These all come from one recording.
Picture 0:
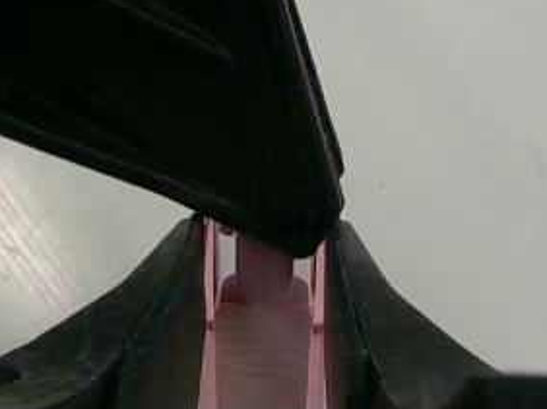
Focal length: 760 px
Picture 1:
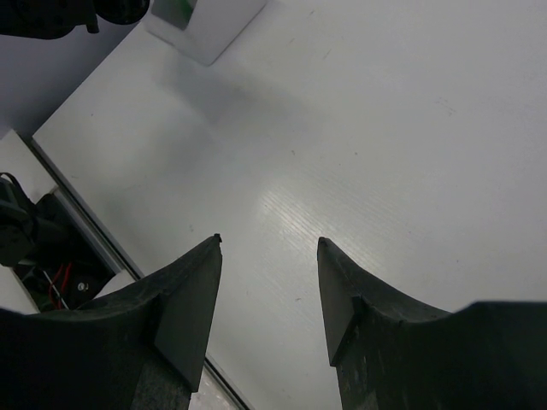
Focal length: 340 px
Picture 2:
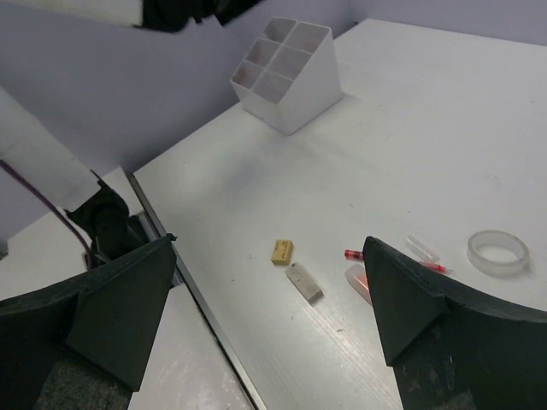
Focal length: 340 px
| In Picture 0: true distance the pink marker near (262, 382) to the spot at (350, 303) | 60 mm |
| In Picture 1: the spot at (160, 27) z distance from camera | 521 mm |
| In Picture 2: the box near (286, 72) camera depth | 619 mm |
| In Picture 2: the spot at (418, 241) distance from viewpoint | 405 mm |
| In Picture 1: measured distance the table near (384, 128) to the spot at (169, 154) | 294 mm |
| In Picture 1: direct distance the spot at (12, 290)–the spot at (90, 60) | 425 mm |
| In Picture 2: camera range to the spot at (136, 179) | 713 mm |
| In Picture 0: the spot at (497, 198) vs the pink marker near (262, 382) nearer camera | the pink marker near (262, 382) |
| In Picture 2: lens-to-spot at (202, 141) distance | 719 mm |
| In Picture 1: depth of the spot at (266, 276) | 372 mm |
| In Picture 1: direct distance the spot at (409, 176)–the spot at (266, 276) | 192 mm |
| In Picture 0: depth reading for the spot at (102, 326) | 93 mm |
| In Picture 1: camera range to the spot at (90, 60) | 627 mm |
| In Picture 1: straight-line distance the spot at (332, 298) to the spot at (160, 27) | 556 mm |
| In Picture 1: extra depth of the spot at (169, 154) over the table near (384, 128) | 85 mm |
